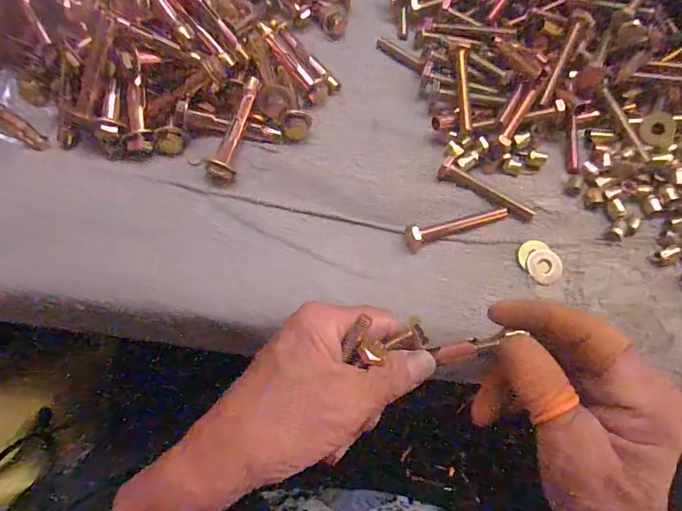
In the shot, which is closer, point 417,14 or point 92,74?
point 92,74

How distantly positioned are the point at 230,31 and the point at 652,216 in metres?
0.285

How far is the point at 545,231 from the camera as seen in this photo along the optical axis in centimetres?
25.7

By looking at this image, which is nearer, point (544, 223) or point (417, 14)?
point (544, 223)

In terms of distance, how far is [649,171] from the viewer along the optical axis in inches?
10.25

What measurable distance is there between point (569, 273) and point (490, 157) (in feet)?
0.283

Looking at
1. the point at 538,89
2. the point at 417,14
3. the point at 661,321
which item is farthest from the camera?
the point at 417,14

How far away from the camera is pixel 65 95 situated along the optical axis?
0.263m

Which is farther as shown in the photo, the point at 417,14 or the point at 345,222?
the point at 417,14

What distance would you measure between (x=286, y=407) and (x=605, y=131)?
26.1cm

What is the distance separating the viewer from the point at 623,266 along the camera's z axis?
253 millimetres

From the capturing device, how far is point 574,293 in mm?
246

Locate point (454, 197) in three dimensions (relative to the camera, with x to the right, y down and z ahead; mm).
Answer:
(71, -36, 266)

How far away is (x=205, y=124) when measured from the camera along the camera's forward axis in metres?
0.265

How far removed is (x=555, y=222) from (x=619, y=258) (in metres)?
0.043

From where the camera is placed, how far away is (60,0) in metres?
0.255

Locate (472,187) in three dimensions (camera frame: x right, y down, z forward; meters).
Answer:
(0.082, -0.043, 0.266)

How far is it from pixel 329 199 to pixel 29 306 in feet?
0.569

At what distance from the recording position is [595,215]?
0.262 m

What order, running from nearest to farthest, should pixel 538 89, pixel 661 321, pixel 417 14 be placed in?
pixel 661 321 → pixel 538 89 → pixel 417 14

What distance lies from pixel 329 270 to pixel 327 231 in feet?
0.079

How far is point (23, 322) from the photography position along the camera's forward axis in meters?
0.241

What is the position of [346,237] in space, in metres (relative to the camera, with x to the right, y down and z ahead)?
(0.003, -0.010, 0.251)
